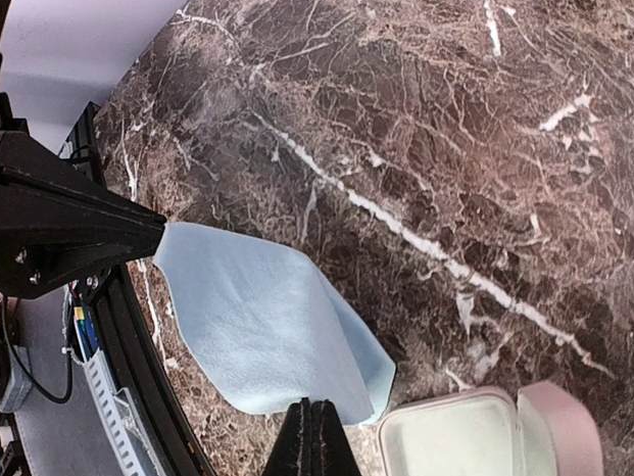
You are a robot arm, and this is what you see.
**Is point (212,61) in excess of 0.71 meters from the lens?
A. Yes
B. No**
B.

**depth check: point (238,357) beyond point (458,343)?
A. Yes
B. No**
B.

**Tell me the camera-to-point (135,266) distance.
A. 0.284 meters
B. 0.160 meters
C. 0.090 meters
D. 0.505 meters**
A.

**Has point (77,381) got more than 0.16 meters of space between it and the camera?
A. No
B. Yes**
B.

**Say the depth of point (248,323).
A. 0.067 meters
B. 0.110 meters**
B.

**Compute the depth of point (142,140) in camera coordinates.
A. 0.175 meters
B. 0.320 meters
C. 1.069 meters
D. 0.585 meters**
B.

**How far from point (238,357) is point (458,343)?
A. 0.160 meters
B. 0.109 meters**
B.

